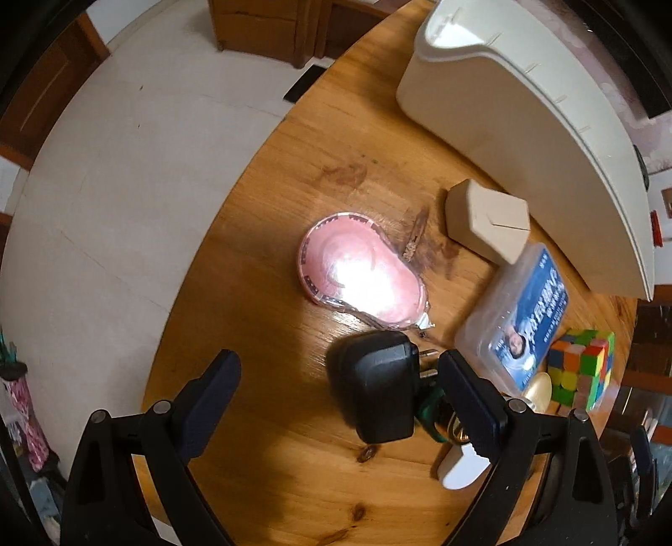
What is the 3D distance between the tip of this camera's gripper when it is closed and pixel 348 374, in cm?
1.8

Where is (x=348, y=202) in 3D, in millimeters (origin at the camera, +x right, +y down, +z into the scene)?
(7, -45, 145)

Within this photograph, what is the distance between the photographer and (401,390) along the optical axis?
0.432ft

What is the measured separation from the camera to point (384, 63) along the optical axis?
151 millimetres

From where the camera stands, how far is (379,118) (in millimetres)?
149

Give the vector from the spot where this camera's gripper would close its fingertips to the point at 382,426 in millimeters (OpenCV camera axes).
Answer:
(27, 51, 2)

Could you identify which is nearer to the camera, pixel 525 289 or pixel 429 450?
pixel 525 289

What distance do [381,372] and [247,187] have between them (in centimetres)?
13.2

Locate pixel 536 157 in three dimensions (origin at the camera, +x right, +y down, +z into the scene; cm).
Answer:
(12.3, -7.6, 11.0)

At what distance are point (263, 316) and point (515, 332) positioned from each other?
0.527 ft

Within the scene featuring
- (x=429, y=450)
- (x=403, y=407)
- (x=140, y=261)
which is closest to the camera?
(x=403, y=407)

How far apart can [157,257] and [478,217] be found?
0.84 meters

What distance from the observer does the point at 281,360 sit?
150 millimetres

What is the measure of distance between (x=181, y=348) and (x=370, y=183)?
0.16 meters

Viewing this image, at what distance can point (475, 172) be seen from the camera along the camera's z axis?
0.16 meters

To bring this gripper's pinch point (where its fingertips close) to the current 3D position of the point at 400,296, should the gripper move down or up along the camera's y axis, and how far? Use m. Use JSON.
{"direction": "up", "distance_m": 0.026}

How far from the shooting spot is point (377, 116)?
0.488 ft

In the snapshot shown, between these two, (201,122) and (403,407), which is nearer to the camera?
(403,407)

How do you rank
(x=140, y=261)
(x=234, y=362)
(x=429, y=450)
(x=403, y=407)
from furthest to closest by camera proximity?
1. (x=140, y=261)
2. (x=429, y=450)
3. (x=403, y=407)
4. (x=234, y=362)

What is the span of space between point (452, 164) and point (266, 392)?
0.655ft

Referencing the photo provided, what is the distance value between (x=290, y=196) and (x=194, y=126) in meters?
0.89

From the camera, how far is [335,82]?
0.15 meters

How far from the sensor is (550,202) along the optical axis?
0.438 feet

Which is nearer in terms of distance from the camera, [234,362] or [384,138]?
[234,362]

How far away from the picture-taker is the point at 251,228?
0.14 meters

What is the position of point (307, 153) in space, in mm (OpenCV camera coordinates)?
(-18, -77, 143)

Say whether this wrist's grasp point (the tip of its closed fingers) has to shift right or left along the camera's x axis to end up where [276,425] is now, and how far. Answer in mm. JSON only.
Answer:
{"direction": "left", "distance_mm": 39}
